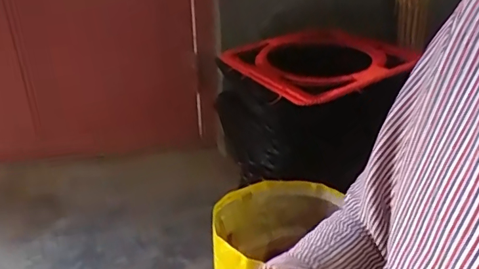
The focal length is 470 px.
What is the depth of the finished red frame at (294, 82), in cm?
100.9
